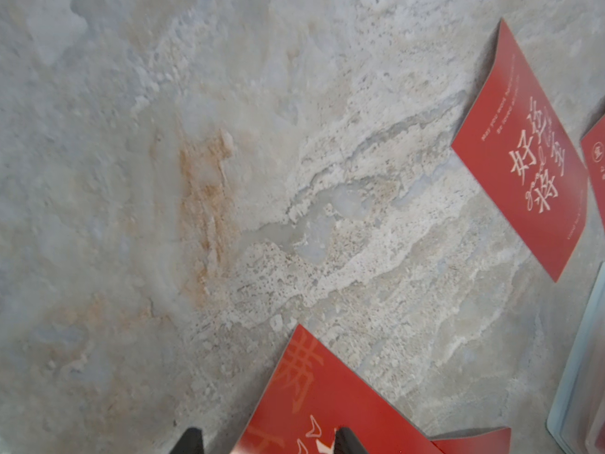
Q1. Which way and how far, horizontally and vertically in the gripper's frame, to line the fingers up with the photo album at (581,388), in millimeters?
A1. It's 230 millimeters right and 91 millimeters down in the gripper's frame.

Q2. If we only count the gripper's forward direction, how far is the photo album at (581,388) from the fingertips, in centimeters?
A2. 10.1 centimeters along the approach axis.

